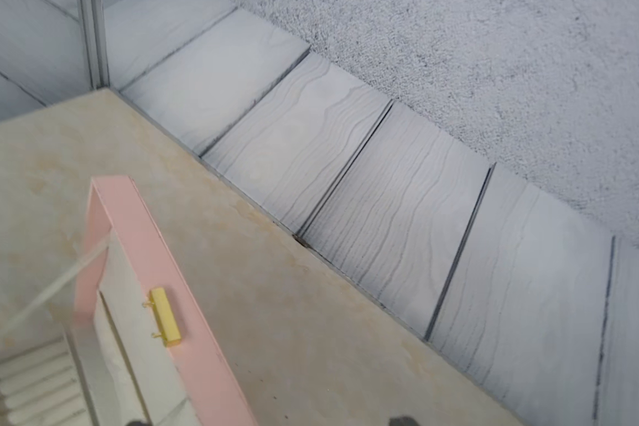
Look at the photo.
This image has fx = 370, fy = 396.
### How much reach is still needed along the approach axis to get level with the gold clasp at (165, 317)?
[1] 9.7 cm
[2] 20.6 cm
[1] 9.7 cm

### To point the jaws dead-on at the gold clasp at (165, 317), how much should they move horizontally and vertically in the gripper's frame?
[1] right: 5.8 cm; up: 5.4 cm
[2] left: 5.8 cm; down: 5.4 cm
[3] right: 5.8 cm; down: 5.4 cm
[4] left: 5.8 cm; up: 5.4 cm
[2] left: 5.8 cm; down: 5.4 cm

